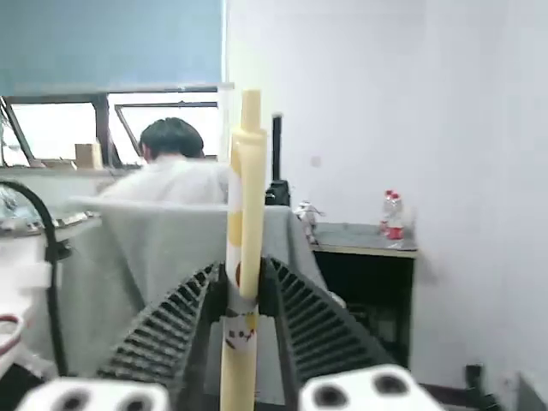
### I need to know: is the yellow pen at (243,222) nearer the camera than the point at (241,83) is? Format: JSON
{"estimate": true}

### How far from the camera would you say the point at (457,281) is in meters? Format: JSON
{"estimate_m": 1.55}

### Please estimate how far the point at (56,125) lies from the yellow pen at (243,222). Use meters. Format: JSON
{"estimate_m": 2.79}

